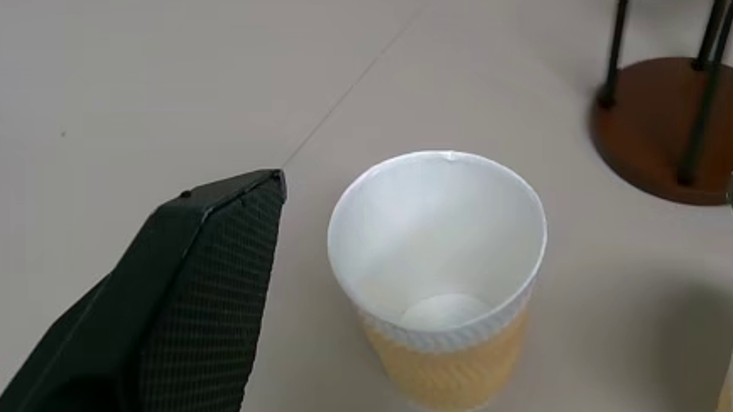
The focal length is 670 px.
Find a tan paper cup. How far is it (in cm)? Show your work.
Pixel: (436, 232)
Opposite edges: (400, 387), (457, 152)
Apparent size = sqrt((457 - 400)^2 + (387 - 152)^2) = 242 px
Physical size: about 8.8 cm
Distance = focal length * physical size / apparent size = 670 * 8.8 / 242 = 24.4 cm
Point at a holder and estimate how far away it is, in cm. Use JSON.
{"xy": [698, 137], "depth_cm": 30.6}
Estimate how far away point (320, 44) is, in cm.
42.3
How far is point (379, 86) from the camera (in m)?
0.391
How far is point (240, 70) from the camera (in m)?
0.412
